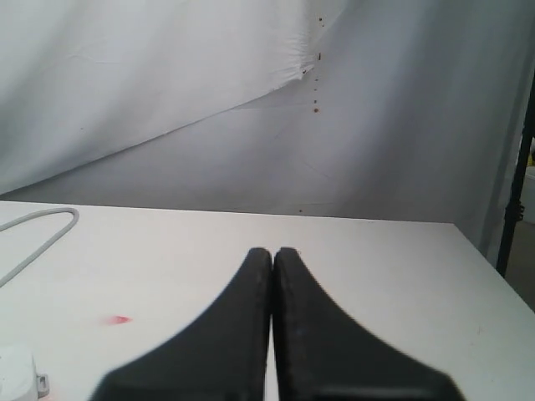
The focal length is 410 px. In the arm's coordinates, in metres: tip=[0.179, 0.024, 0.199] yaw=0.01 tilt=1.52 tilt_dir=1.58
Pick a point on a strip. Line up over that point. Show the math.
Strip: at (18, 377)
Spot straight below the gripper: below the image
Gap right in the image ≈ -0.187 m
Gap up in the image ≈ 0.145 m
Image right, in the arm's axes = (cos(yaw), sin(yaw)) = (cos(0.01), sin(0.01)) = (1.000, 0.010)
Image up, in the arm's axes = (-sin(yaw), cos(yaw)) = (-0.010, 1.000)
Move = gap right × image right + gap up × image up = -0.187 × (1.000, 0.010) + 0.145 × (-0.010, 1.000) = (-0.188, 0.143) m
Target = tip + move = (0.179, 0.024) + (-0.188, 0.143) = (-0.009, 0.167) m
Distance to move = √((-0.188)² + 0.143²) = 0.236 m
Lined up before the move (within 0.02 m)? 0.236 ≥ 0.02, so no
